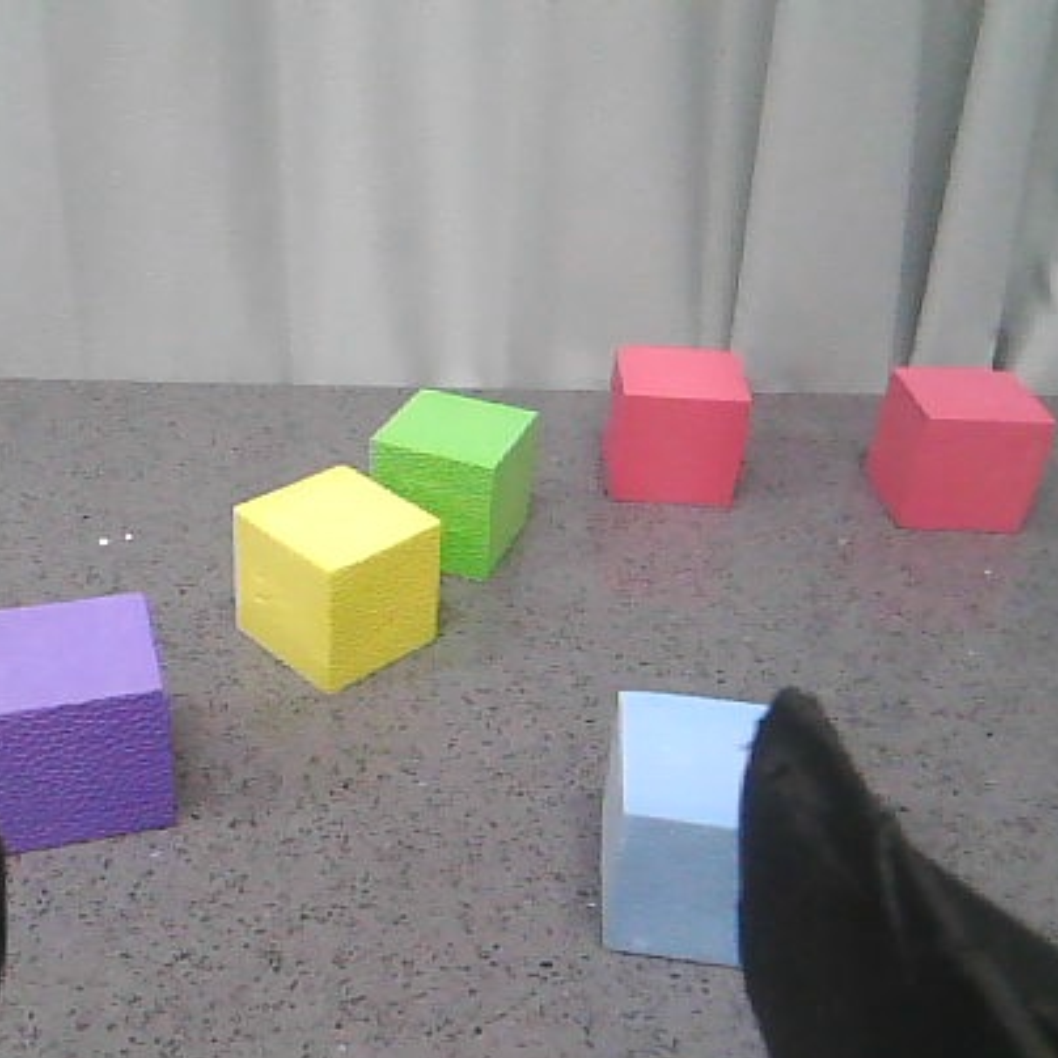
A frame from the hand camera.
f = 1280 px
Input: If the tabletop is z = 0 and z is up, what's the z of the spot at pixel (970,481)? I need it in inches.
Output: about 1.1 inches
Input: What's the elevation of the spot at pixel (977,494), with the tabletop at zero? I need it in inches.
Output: about 0.8 inches
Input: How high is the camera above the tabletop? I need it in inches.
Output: about 12.7 inches
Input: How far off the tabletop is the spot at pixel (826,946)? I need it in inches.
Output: about 9.7 inches
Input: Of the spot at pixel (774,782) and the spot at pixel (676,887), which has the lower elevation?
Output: the spot at pixel (676,887)
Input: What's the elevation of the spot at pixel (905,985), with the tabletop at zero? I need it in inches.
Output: about 10.0 inches
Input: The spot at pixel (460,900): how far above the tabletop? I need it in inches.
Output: about 0.0 inches
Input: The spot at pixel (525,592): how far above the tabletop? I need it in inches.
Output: about 0.0 inches
